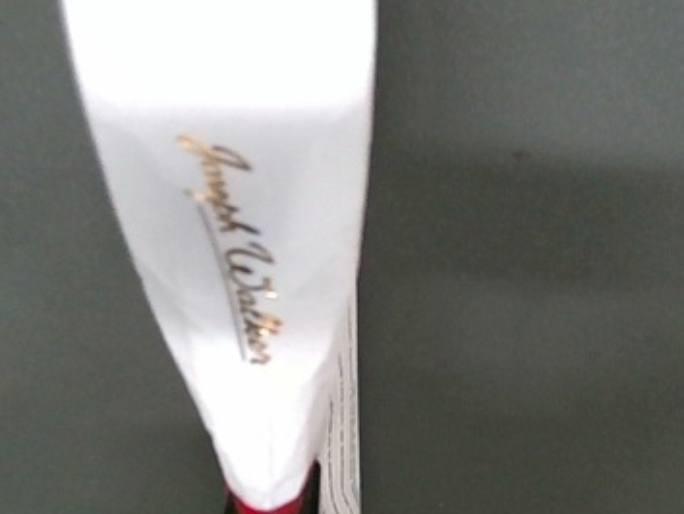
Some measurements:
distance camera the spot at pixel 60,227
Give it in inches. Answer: The spot at pixel 60,227 sits about 7.5 inches away.
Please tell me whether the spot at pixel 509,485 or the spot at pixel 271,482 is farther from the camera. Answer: Probably the spot at pixel 509,485.
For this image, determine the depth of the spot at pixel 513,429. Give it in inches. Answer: It's 8.4 inches away.
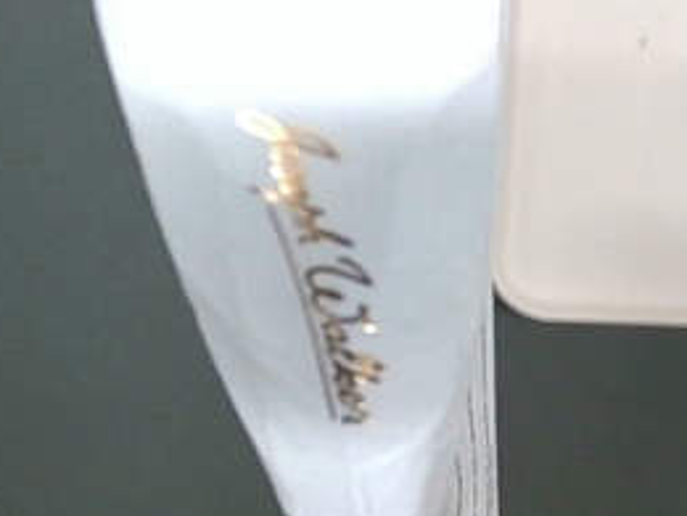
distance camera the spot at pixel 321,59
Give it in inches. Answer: The spot at pixel 321,59 sits about 4.0 inches away.
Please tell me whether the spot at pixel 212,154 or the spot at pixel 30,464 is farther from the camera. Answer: Probably the spot at pixel 30,464.
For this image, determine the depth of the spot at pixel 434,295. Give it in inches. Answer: It's 4.4 inches away.
